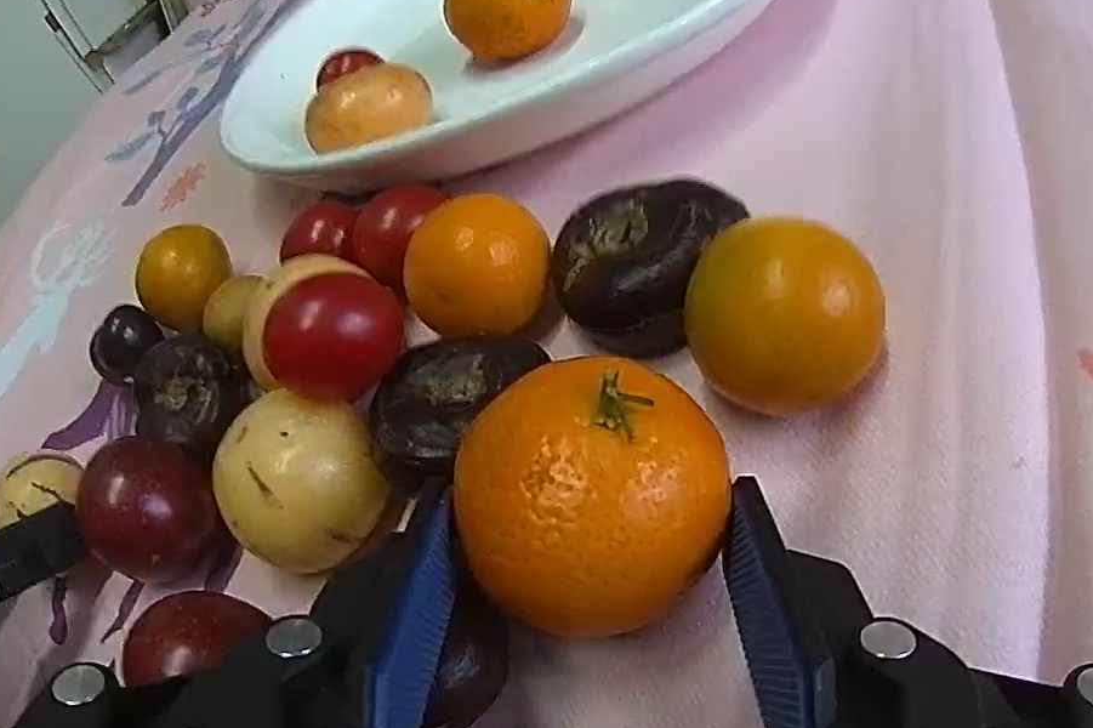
Q1. Which way, left or right, should the view swing so the shot moves off the dark purple fruit at [127, 331] and onto the large orange mandarin at [592, 475]?
(1) right (2) left
A1. (1) right

Q2. Moving a pointer rightward across the image, is the large orange mandarin at [592, 475] reached after the dark purple fruit at [127, 331]?
(1) yes (2) no
A2. (1) yes

